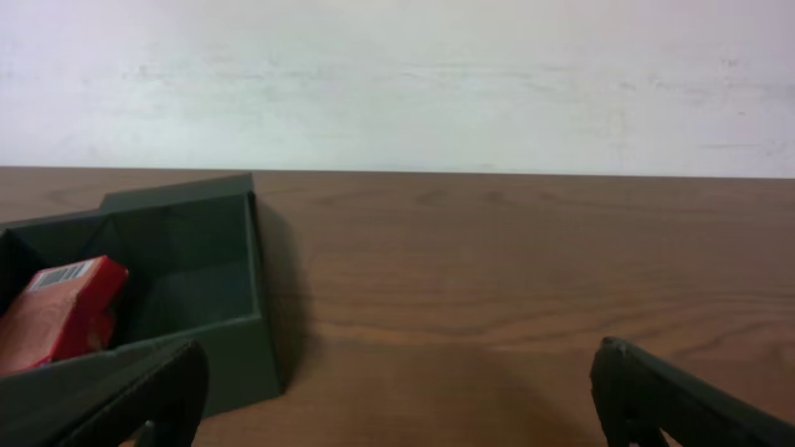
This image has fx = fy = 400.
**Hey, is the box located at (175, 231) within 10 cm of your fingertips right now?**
No.

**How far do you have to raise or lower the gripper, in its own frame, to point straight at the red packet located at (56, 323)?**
Move 10.4 cm down.

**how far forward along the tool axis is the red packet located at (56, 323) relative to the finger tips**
The red packet located at (56, 323): 14.5 cm.

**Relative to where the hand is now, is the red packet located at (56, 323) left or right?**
left

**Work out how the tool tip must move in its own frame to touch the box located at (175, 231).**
Move the gripper 19.7 cm left, 8.6 cm down and 25.0 cm forward.

